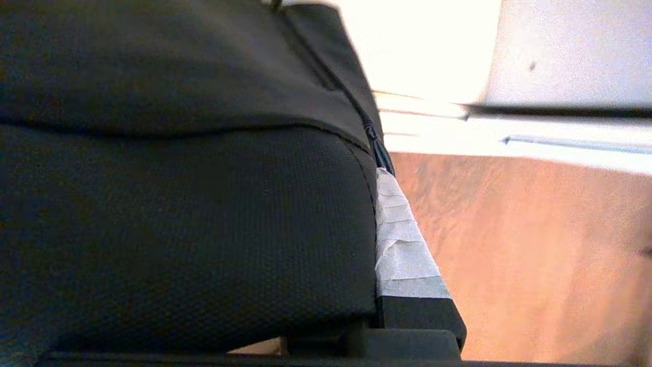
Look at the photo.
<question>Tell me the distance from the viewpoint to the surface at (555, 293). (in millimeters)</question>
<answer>1252</answer>
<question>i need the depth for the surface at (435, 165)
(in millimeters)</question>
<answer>819</answer>
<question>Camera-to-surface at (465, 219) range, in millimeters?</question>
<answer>917</answer>
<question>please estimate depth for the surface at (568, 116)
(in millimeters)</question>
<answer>552</answer>
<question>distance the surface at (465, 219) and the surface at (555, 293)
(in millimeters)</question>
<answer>669</answer>
